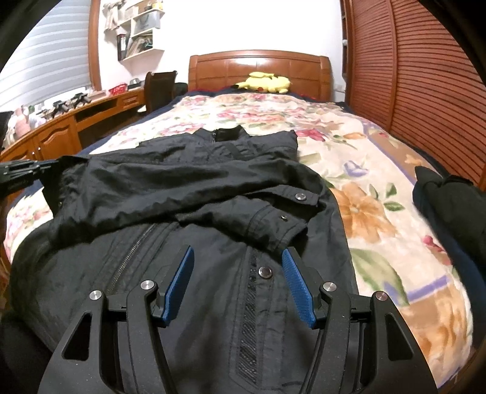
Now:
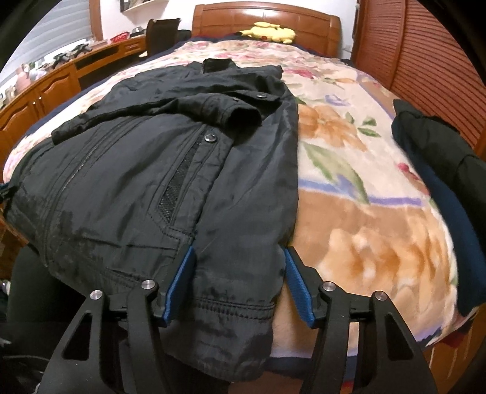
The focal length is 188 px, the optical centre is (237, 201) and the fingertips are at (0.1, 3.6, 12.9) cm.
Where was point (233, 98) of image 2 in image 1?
[280, 215]
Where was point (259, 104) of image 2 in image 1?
[300, 207]
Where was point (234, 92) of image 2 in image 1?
[269, 192]
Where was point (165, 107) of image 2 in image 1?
[194, 217]
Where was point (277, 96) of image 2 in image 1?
[316, 194]
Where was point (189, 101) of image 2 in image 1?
[227, 218]
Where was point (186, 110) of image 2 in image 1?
[224, 227]
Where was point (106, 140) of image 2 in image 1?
[131, 263]
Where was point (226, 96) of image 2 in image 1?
[273, 214]
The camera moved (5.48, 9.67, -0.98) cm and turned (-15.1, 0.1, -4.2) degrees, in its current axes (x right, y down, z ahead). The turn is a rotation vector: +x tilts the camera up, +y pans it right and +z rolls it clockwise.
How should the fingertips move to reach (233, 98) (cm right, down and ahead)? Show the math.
Same point in image 1: (280, 215)
Lens distortion: too large to triangulate
Depth ≈ 21.4 cm
Right of the camera ≈ -0.6 cm
Down from the camera ≈ -13.1 cm
Offset = (right, down, depth) - fingertips = (-0.6, -13.1, 21.4) - (0.1, 3.6, 12.9) = (-0.7, -16.7, 8.5) cm
Between the fingers? no
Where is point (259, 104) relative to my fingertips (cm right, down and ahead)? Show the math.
Same point in image 1: (300, 207)
Lens distortion: too large to triangulate
Depth ≈ 25.6 cm
Right of the camera ≈ 3.4 cm
Down from the camera ≈ -14.7 cm
Offset = (right, down, depth) - fingertips = (3.4, -14.7, 25.6) - (0.1, 3.6, 12.9) = (3.3, -18.3, 12.7) cm
Between the fingers? no
